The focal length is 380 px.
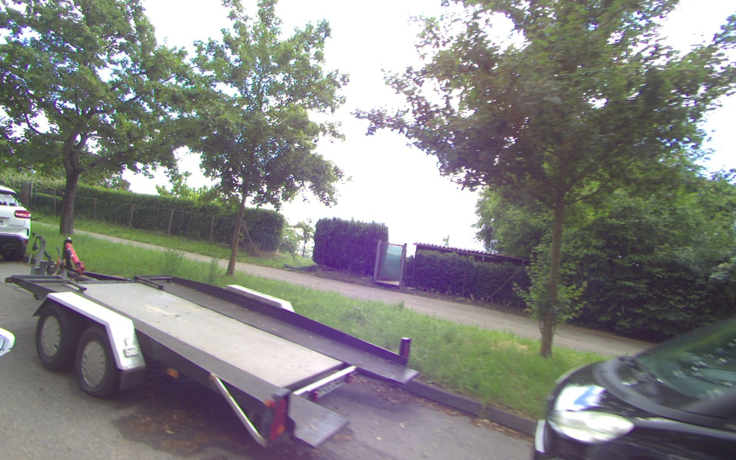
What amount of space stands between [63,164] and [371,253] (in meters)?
11.4

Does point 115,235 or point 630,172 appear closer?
point 630,172

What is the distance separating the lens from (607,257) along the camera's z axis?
1163cm

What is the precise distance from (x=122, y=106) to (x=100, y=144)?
12.3ft

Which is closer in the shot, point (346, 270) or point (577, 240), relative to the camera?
point (577, 240)

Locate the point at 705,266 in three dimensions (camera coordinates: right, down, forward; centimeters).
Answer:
(970, 74, 1092)

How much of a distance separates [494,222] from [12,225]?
56.0ft

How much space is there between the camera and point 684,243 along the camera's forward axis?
12327 mm

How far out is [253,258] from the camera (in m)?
18.5

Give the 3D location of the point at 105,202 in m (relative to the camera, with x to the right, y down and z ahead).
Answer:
(-16.96, -2.36, 24.33)

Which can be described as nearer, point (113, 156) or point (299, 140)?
point (299, 140)

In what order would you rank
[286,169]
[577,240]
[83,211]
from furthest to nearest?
[83,211] → [577,240] → [286,169]

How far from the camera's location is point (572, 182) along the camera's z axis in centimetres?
627

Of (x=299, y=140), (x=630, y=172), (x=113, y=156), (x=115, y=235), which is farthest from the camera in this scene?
(x=115, y=235)

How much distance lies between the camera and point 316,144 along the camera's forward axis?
867 centimetres

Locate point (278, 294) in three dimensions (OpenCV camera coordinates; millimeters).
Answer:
(-1849, 1064, 7684)

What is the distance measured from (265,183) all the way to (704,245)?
42.7ft

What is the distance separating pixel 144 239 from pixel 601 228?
71.1 ft

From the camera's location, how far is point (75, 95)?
36.2ft

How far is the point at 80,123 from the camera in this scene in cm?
1192

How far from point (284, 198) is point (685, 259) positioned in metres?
11.9

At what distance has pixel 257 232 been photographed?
64.5ft

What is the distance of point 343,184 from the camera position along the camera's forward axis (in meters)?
10.5
